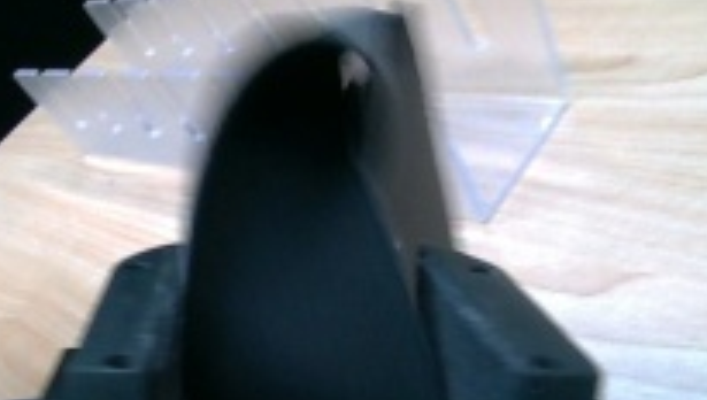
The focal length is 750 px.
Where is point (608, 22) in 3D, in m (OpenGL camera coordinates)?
(0.102, 0.071, -0.335)

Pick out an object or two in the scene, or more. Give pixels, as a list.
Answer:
- clear acrylic rack (498, 25)
- black band (305, 301)

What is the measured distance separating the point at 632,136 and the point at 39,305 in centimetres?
28.0

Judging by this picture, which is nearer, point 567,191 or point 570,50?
point 567,191

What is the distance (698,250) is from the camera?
23.7 centimetres

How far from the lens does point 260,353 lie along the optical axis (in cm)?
10.1

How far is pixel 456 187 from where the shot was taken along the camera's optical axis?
0.292m

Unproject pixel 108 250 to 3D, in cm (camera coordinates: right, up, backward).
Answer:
(-12.6, -2.5, -37.3)

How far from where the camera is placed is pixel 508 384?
7.9 centimetres

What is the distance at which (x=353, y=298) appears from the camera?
3.88 inches

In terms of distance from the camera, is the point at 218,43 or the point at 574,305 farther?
the point at 218,43

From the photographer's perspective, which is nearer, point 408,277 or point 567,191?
point 408,277

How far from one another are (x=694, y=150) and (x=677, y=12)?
81 mm

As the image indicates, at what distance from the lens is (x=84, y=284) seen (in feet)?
1.182

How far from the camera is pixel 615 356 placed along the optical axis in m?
0.221

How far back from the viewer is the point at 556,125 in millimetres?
301

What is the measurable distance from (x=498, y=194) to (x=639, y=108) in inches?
2.27

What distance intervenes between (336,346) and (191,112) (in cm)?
26.9
